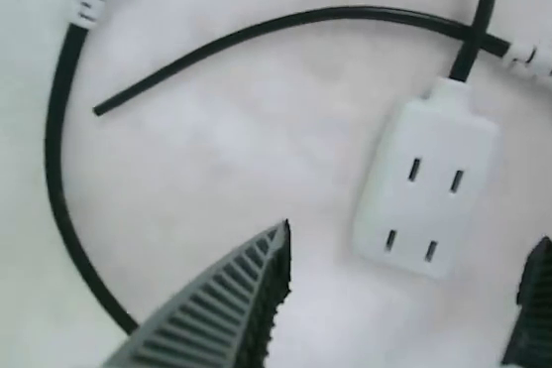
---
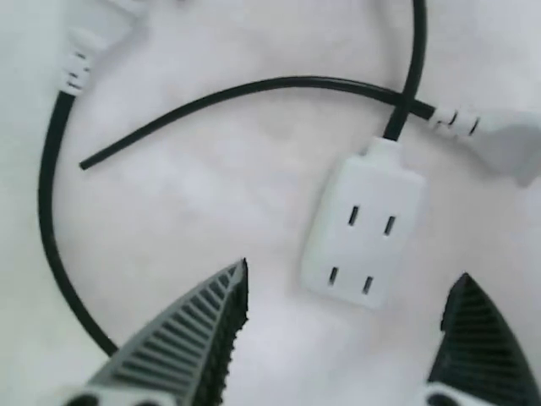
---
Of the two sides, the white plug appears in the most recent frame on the right.
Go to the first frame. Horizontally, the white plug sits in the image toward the right.
